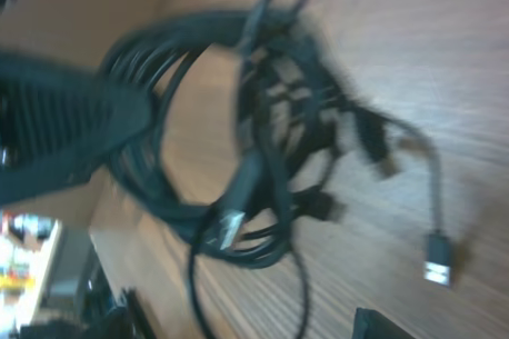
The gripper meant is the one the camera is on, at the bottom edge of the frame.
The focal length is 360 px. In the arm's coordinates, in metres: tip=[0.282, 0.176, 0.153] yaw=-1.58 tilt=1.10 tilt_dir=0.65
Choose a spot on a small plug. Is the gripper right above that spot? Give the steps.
Small plug: pixel (440, 253)
Where the gripper would land: (483, 327)
Offset right in the picture: about -0.014 m
Offset up in the picture: about 0.042 m
Picture right, in the arm's axes = (cos(yaw), sin(yaw)) = (cos(-1.58), sin(-1.58)) = (-0.009, -1.000)
Picture up, in the arm's axes = (-sin(yaw), cos(yaw)) = (1.000, -0.009)
Move = offset right * picture right + offset up * picture up = -0.014 * (-0.009, -1.000) + 0.042 * (1.000, -0.009) = (0.042, 0.014) m
New position = tip + move = (0.282, 0.176) + (0.042, 0.014) = (0.324, 0.190) m
Distance to move = sqrt(0.042^2 + 0.014^2) = 0.044 m
Lined up (within 0.02 m)? 0.044 >= 0.02, so no
